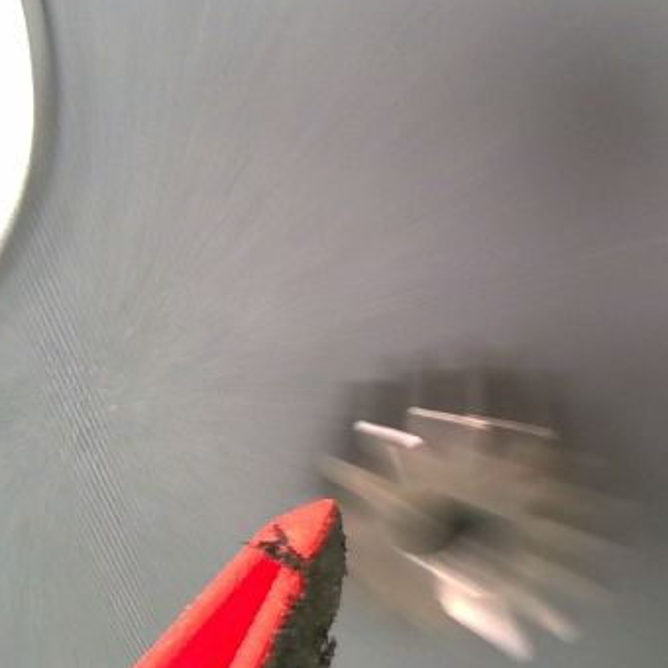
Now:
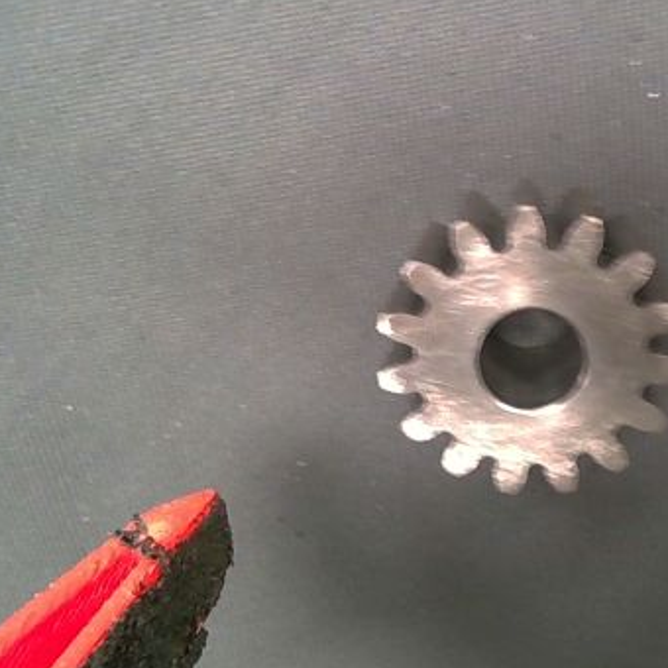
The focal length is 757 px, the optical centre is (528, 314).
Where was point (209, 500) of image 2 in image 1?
on the gripper
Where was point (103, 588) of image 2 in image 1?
on the gripper
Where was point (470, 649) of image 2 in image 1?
out of view
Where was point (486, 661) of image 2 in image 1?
out of view
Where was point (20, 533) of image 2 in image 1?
out of view
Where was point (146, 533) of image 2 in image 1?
on the gripper
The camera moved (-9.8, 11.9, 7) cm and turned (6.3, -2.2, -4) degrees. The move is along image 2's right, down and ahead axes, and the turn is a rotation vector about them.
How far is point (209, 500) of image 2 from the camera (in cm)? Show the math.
In image 1: it moves with the camera, so can't triangulate
Depth by eye ≈ 9.2 cm
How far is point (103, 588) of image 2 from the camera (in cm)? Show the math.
In image 1: it moves with the camera, so can't triangulate
Depth by eye ≈ 7.5 cm
